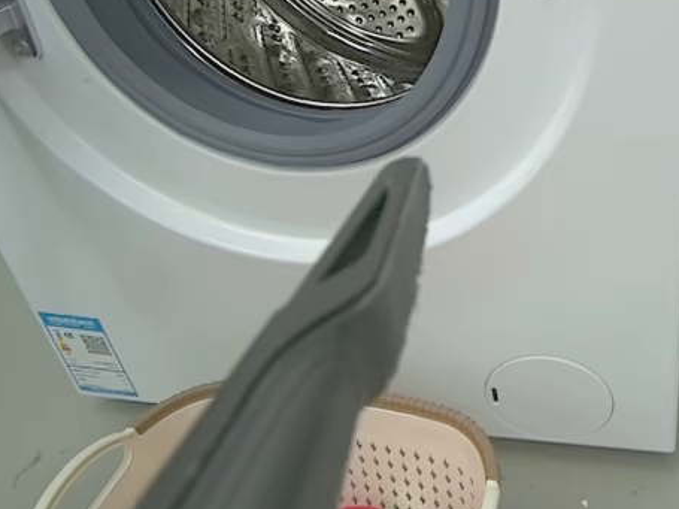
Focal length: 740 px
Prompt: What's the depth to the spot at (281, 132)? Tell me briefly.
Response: It's roughly 24.3 in from the lens.

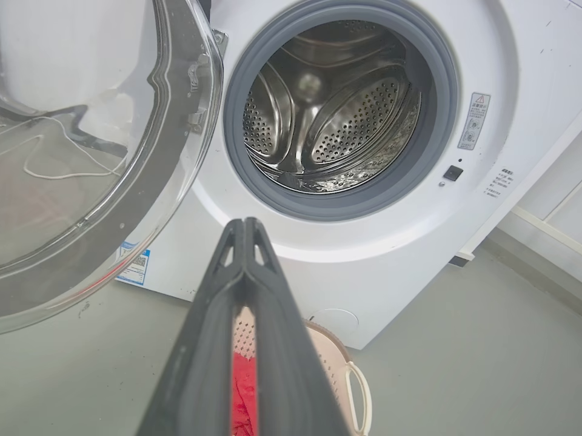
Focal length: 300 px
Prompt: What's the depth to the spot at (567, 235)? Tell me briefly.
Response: It's roughly 68.5 in from the lens.

